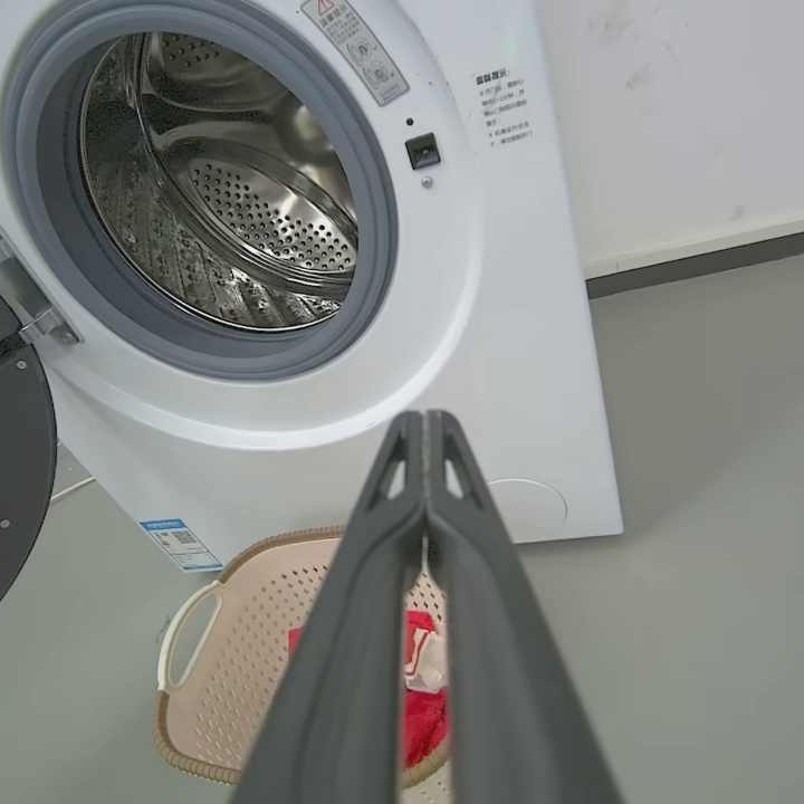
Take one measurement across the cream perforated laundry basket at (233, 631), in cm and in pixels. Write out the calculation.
Real size ≈ 23.0 cm
Endpoints: (176, 767), (274, 537)
Size in pixels = sqrt((274 - 176)^2 + (767 - 537)^2) = 250 px
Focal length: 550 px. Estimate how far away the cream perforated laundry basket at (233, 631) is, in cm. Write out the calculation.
Depth = focal length * real size / size in pixels = 550 * 23.0 / 250 = 50.6 cm
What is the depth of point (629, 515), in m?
0.678
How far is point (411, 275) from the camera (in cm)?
47.4
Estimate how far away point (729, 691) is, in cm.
49.5
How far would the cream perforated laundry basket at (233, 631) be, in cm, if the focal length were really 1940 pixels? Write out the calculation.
Depth = focal length * real size / size in pixels = 1940 * 23.0 / 250 = 178.5 cm
